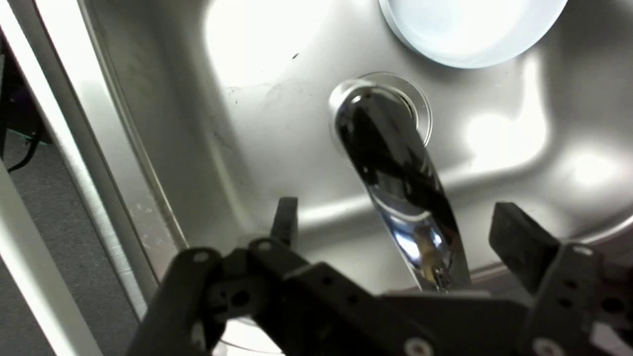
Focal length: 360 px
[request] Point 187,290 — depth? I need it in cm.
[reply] 9.3
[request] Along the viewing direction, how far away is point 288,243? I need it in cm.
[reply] 12.7
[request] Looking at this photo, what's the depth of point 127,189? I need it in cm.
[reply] 25.8
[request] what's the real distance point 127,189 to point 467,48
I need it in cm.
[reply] 35.2
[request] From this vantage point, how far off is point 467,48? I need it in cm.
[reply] 38.6
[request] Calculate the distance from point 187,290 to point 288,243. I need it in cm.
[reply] 4.1
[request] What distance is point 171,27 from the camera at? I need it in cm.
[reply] 35.2
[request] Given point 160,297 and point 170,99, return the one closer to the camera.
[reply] point 160,297
